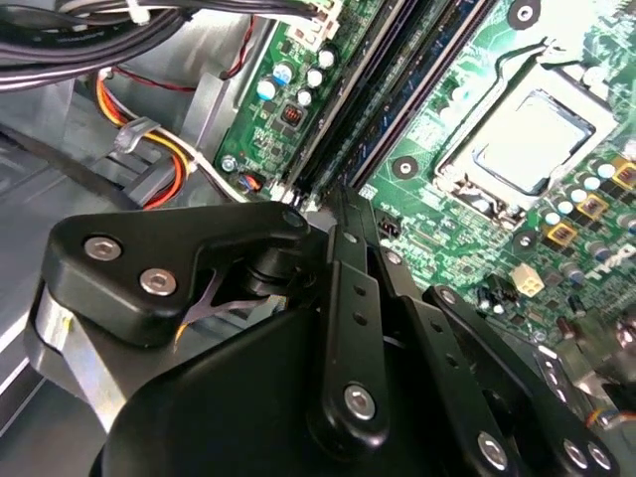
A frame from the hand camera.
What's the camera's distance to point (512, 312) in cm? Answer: 22.9 cm
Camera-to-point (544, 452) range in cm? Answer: 8.0 cm
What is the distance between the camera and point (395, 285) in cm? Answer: 11.5 cm
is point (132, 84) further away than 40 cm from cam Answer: No
